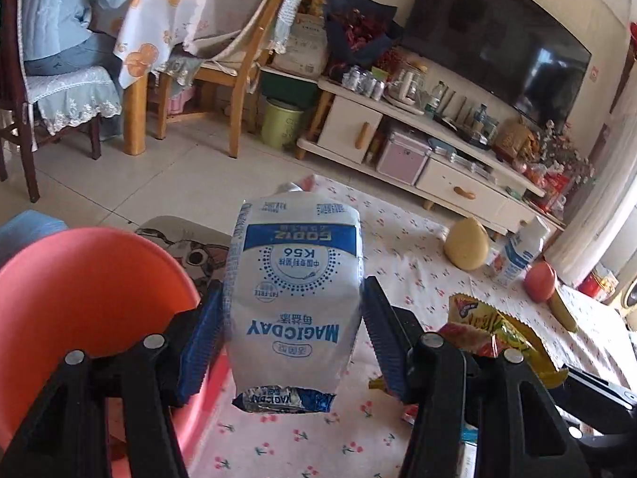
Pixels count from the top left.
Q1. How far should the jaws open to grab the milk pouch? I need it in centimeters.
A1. ~5.4 cm

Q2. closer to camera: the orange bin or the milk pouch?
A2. the milk pouch

